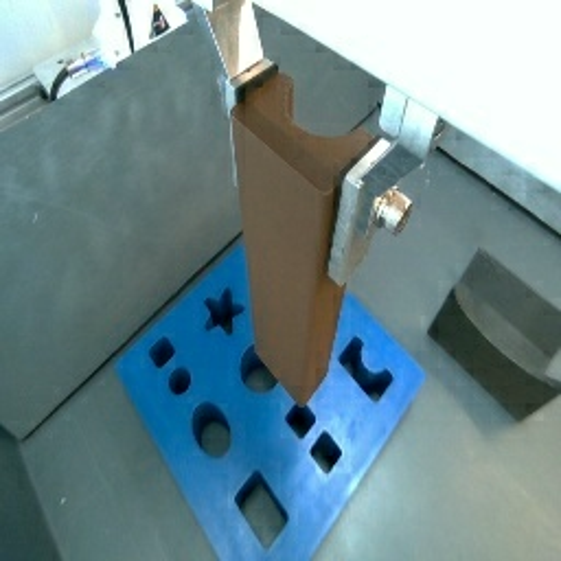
Question: Estimate the camera's range to the blue board at pixel (222,419). Tell me briefly. Write absent for anything that's not in the picture.
Answer: 13 inches from the camera.

Question: Does the gap between the lens and point (494,169) exceed 10 inches? (Y/N)
Answer: Y.

Question: What's the range from the camera to point (498,445)? Answer in a sentence.
Answer: I'd estimate 14 inches.

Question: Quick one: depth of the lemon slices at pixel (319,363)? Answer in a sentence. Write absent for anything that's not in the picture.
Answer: absent

